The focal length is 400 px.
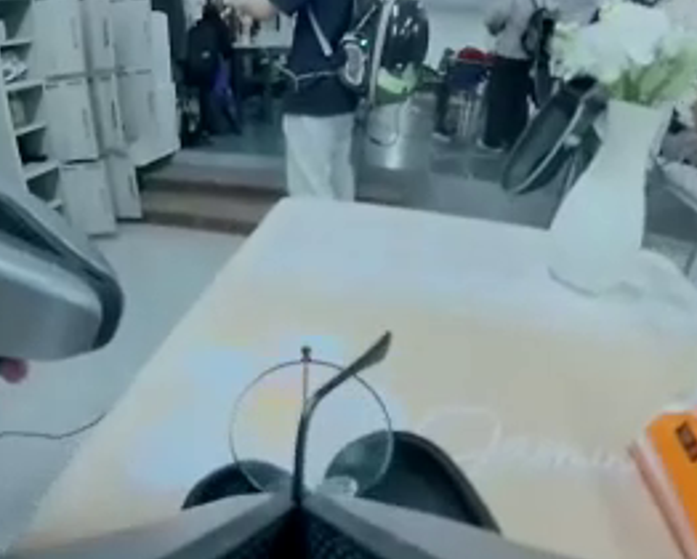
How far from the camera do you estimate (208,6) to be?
2712mm

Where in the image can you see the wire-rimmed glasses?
(307, 411)

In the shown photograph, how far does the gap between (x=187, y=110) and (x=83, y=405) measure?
254.8 centimetres

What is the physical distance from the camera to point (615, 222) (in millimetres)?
384

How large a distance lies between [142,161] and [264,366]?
2.482m

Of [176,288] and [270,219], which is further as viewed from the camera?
[176,288]

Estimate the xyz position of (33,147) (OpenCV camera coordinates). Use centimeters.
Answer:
(-164.1, -71.8, 169.4)

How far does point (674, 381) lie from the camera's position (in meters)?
0.312

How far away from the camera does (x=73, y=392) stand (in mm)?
1176

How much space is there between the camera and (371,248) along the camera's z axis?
48.1 cm

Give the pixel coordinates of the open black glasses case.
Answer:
(440, 480)

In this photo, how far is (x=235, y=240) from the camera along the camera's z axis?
2.158m

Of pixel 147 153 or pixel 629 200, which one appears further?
pixel 147 153

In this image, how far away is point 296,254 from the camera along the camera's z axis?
45.8cm

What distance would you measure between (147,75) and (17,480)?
223.3 centimetres

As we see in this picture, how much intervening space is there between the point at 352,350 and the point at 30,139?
89.58 inches

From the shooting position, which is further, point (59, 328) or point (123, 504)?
point (123, 504)

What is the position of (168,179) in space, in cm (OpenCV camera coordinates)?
(-112.9, -64.4, 235.4)

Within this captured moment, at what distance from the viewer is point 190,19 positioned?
8.726 feet
